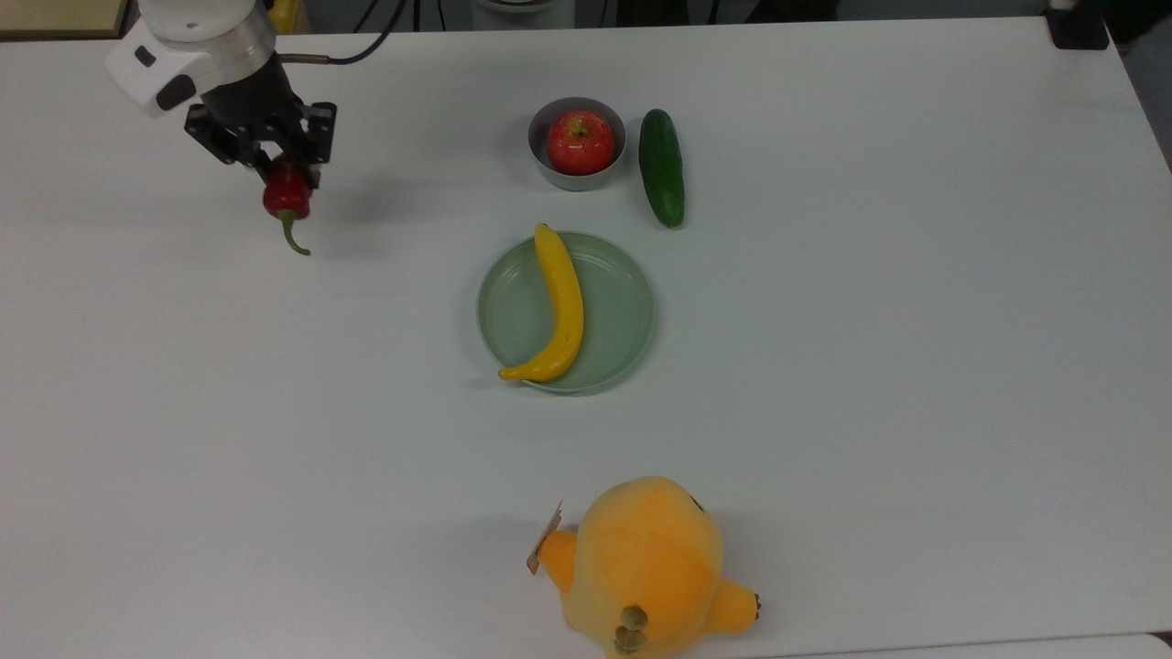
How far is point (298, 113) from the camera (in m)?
0.731
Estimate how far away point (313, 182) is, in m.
0.821
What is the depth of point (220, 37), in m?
0.610
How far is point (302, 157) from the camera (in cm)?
78.0
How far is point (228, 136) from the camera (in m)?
0.780
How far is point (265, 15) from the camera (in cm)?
64.5
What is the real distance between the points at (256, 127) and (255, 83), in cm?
8.0
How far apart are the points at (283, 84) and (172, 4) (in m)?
0.128
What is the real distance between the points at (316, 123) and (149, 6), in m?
0.178
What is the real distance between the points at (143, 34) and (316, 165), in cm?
20.7
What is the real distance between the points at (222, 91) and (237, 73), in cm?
3.0
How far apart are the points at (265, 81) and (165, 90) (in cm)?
8.3
